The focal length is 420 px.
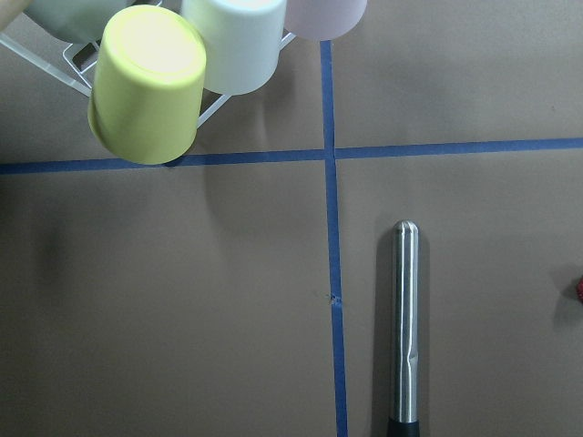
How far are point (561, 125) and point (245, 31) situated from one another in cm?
30.5

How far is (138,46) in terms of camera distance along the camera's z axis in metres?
0.23

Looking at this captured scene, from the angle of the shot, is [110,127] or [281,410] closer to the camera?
[110,127]

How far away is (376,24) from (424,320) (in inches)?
10.78

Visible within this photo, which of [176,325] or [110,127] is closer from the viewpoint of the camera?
[110,127]

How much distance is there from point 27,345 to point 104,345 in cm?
7.1

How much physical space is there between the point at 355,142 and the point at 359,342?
18.2cm

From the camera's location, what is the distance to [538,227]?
1.255 feet

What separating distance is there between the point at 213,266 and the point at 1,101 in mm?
250

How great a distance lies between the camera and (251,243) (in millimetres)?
386

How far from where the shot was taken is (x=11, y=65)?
39.0 cm

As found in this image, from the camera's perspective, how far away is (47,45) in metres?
0.39

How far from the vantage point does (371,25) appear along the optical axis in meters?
0.39

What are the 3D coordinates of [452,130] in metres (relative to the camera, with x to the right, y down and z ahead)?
(0.146, -0.082, 0.385)

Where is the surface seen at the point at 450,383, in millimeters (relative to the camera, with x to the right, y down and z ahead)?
(143, 147, 382)

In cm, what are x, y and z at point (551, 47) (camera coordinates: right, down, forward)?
(23.7, -15.8, 38.4)

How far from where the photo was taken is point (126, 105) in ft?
0.81

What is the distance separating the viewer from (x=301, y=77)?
387mm

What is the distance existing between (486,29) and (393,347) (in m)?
0.30

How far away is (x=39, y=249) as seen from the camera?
388mm
